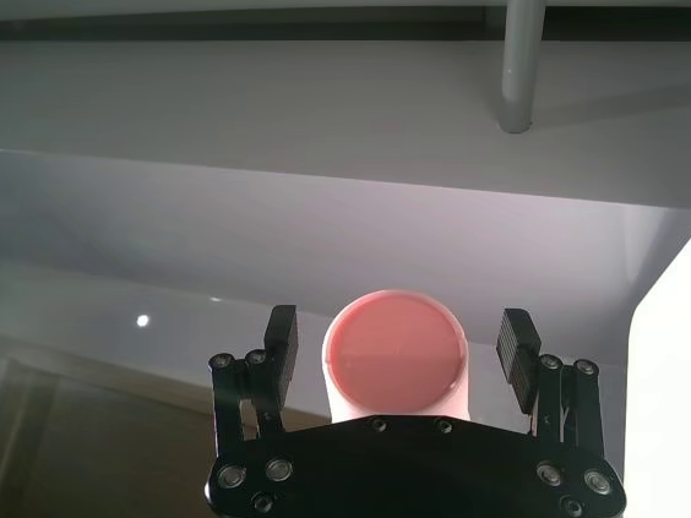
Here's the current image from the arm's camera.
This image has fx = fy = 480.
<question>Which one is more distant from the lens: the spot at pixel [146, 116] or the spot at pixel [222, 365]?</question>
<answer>The spot at pixel [146, 116], it's more distant.</answer>
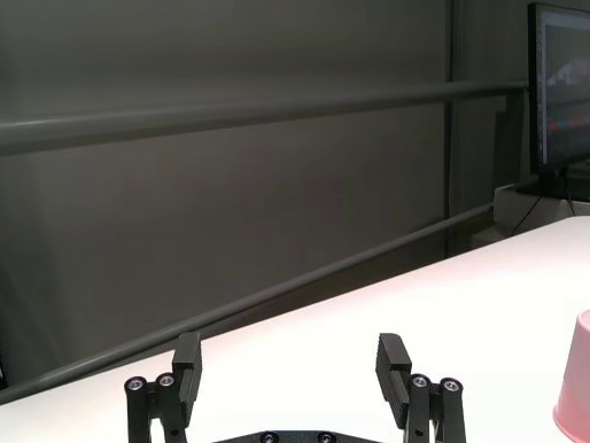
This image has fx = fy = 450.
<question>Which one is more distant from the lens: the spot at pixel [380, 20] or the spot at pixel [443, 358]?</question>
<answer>The spot at pixel [380, 20], it's more distant.</answer>
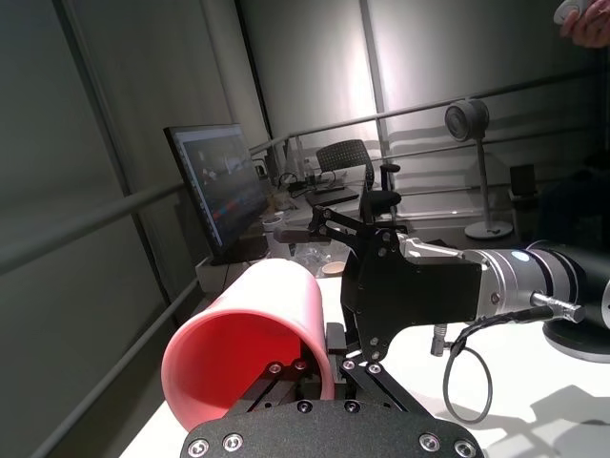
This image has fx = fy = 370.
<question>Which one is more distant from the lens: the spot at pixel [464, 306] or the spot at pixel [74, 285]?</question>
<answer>The spot at pixel [74, 285], it's more distant.</answer>
